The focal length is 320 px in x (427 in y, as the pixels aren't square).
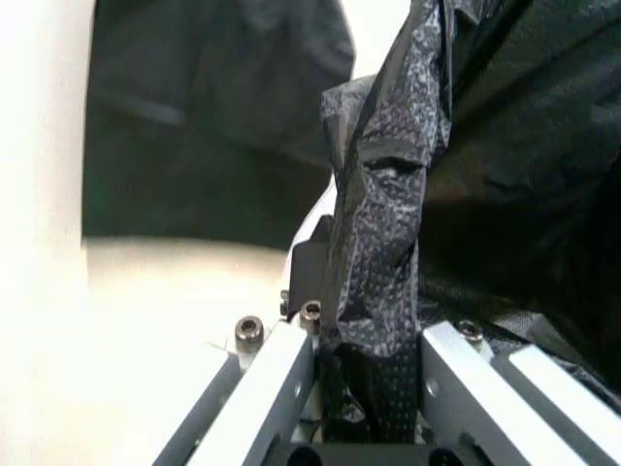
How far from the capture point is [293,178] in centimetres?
44.4

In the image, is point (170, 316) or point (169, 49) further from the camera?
point (170, 316)

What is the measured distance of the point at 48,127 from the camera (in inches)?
12.84

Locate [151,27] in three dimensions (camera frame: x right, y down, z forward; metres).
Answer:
(-0.156, -0.155, 0.306)

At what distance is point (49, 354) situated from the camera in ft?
1.303

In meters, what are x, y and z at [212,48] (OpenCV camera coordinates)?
(-0.106, -0.155, 0.341)

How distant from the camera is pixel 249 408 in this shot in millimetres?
66

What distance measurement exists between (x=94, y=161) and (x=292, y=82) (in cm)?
23.4

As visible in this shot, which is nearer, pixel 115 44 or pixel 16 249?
pixel 115 44

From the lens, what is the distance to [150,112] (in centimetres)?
33.1

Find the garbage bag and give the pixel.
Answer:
(378,291)

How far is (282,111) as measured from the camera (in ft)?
1.333

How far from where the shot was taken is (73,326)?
40.0 cm

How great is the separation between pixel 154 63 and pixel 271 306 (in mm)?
322

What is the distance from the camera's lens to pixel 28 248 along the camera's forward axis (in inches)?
13.83

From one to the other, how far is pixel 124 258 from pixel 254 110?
0.724 ft

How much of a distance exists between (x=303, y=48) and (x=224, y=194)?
6.78 inches

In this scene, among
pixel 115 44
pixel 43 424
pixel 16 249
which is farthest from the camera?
pixel 43 424
